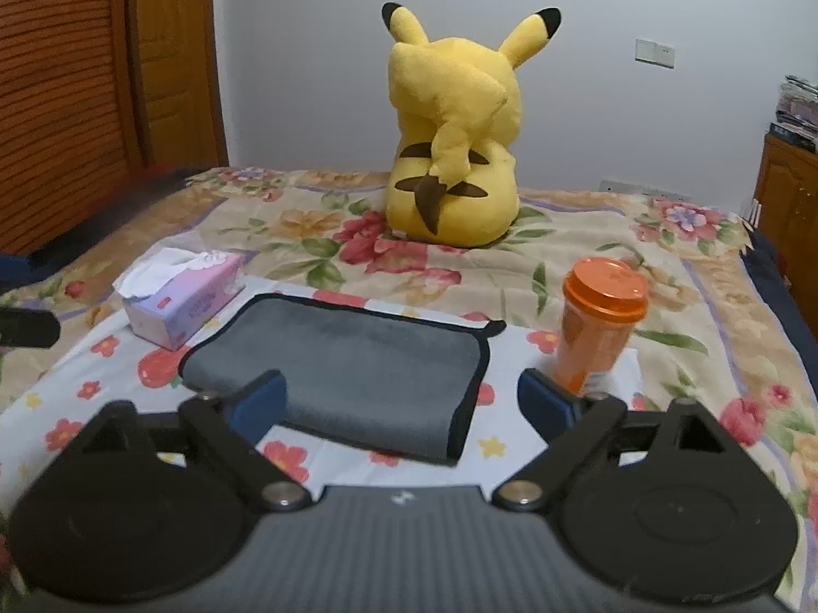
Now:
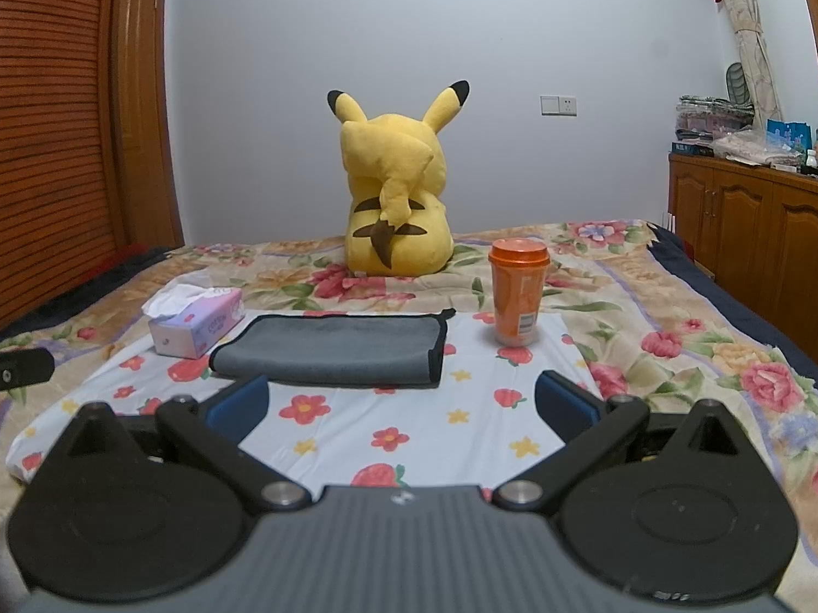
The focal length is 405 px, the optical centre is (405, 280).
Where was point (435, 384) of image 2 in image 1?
[454, 459]
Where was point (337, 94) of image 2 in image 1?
[394, 7]
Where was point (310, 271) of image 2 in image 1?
[342, 218]
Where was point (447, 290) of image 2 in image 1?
[502, 275]
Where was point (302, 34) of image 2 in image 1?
out of view
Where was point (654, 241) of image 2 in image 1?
[748, 248]
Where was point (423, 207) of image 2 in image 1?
[486, 161]
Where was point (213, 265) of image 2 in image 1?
[234, 197]
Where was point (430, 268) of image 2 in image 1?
[486, 238]
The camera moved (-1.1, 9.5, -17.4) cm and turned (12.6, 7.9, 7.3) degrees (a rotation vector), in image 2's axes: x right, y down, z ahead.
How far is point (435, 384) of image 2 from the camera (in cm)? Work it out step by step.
Match in image 1: (454, 459)
Lens distortion: too large to triangulate
Depth ≈ 45.8 cm
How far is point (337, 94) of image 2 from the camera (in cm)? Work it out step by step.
Match in image 1: (394, 7)
Lens distortion: too large to triangulate
Depth ≈ 95.1 cm
